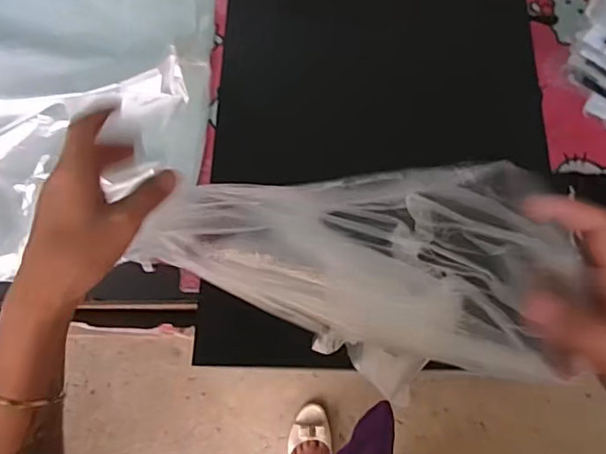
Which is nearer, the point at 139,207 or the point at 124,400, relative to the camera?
the point at 139,207

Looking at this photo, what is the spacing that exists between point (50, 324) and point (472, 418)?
49.54 inches

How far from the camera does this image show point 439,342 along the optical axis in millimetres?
397

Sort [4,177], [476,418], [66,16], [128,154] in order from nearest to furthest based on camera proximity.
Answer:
[128,154], [4,177], [66,16], [476,418]

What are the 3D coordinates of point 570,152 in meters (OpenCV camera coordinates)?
(0.307, -0.085, 0.617)

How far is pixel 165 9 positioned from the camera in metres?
0.719

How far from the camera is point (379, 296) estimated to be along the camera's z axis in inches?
16.03

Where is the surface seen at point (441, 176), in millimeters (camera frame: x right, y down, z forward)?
(95, -34, 372)

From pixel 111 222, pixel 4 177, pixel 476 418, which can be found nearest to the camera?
pixel 111 222

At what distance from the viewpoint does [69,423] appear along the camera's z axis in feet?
4.591

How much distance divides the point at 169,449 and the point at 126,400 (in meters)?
0.169

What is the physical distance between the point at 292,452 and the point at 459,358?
105.7 cm

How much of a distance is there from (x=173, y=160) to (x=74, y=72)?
177 millimetres

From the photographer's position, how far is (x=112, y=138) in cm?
42.6

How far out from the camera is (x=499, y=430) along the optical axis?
4.459ft

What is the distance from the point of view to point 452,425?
1372 mm

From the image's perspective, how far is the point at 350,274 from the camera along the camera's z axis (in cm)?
40.6

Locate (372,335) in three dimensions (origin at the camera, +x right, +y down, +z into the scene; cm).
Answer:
(5.3, 8.3, 41.5)

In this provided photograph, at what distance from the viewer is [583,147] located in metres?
0.619

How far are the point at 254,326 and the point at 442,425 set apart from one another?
999mm

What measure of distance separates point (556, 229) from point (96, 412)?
1377 mm

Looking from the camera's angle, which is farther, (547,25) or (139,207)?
(547,25)
